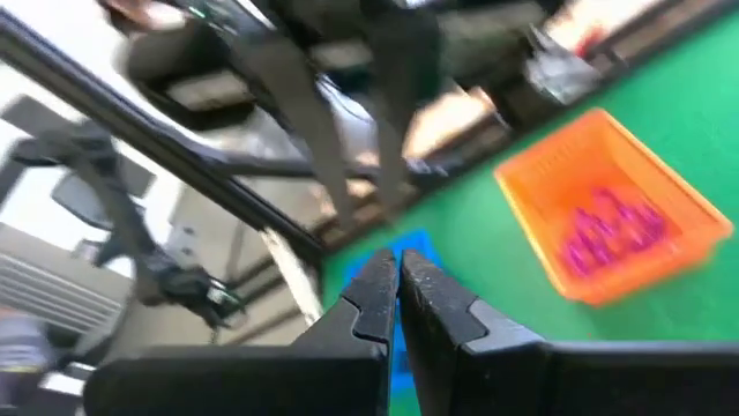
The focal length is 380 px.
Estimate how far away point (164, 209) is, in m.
3.954
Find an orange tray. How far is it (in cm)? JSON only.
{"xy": [606, 207], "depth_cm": 34.7}
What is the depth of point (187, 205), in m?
4.260
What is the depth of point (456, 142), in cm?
51.8
